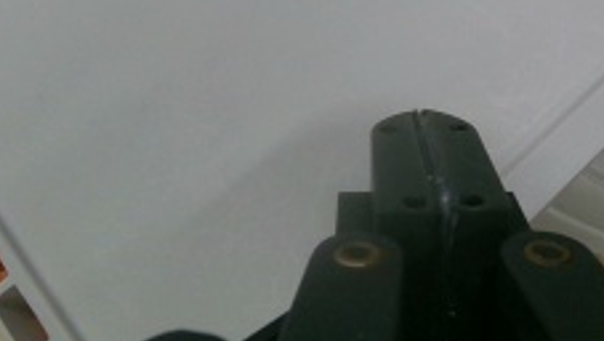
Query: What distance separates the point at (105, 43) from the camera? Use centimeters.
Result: 13.0 cm, roughly.
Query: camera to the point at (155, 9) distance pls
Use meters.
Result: It's about 0.132 m away.
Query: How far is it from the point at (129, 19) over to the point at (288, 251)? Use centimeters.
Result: Looks like 6.4 cm.
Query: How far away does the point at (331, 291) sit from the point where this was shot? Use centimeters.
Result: I'd say 6.5 cm.
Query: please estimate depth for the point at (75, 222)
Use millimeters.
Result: Depth: 119 mm.
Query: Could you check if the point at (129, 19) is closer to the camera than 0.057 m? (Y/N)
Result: N
